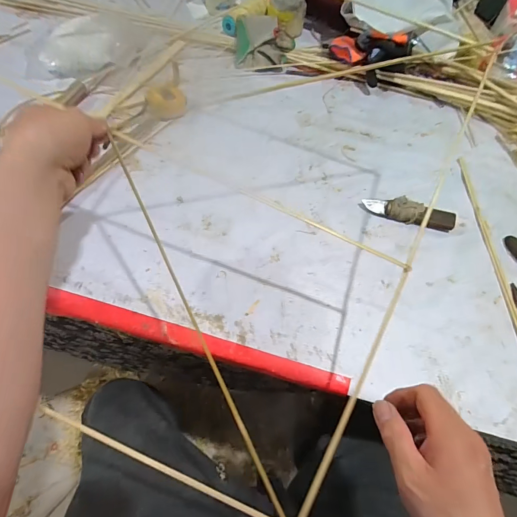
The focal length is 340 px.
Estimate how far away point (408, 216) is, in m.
0.55
